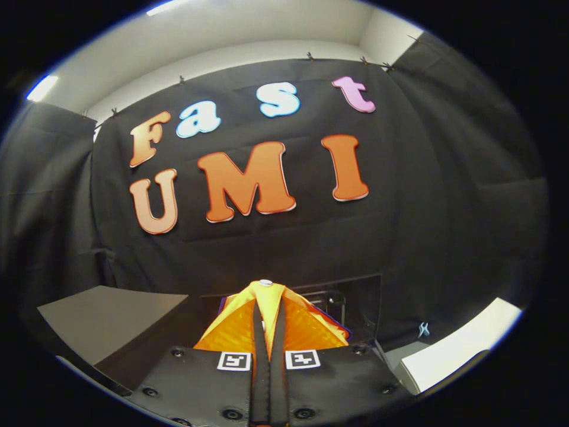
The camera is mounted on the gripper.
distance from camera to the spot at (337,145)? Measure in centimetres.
77.4 cm
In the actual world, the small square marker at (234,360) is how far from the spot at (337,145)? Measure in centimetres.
86.4 cm
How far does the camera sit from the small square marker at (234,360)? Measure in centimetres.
5.2 cm
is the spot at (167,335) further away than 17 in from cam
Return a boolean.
false
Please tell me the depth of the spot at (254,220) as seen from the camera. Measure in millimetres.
774 mm
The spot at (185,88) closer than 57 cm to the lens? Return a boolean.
false
